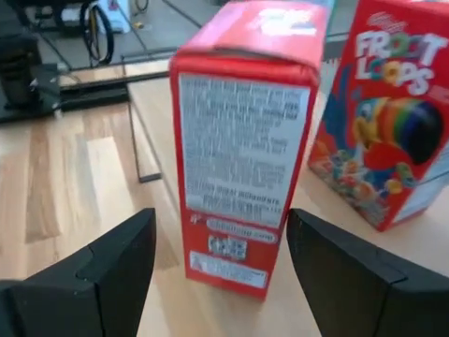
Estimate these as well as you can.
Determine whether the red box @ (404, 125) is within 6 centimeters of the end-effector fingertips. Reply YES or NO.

NO

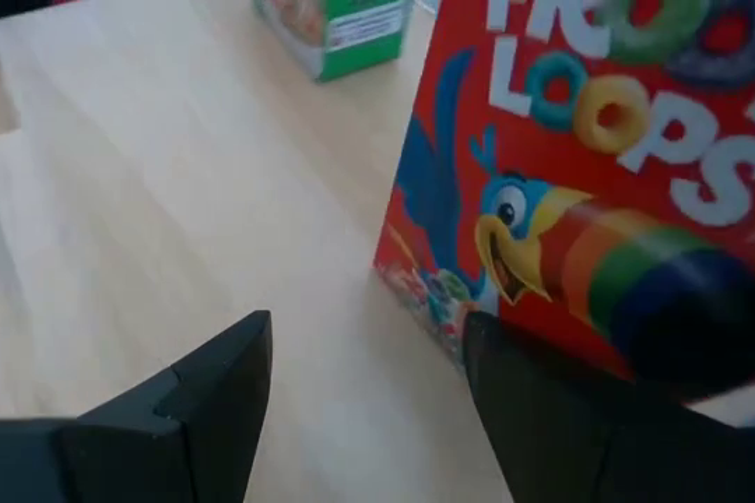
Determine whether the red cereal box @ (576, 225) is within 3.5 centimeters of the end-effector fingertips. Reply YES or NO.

NO

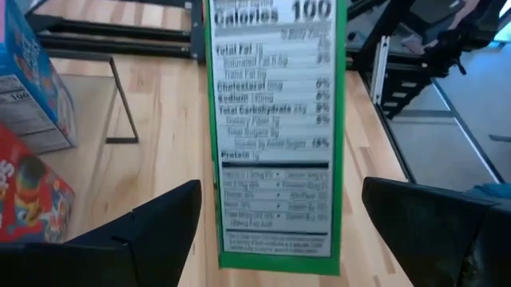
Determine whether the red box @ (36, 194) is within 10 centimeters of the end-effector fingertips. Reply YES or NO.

NO

